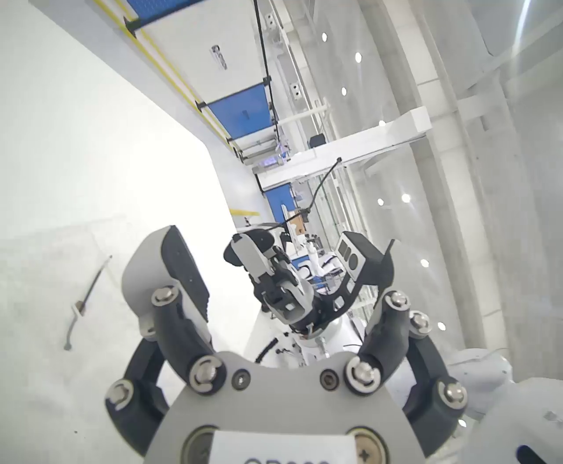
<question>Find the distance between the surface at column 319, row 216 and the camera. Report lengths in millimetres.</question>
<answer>6140 mm.</answer>
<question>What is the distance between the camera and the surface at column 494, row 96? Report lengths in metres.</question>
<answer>2.808 m.</answer>
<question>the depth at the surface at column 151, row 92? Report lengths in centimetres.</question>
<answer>189.8 cm.</answer>
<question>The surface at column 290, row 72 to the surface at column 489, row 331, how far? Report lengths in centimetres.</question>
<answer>698.0 cm.</answer>
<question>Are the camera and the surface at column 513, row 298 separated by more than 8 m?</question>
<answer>Nope.</answer>
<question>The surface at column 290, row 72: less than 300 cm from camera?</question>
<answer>Nope.</answer>
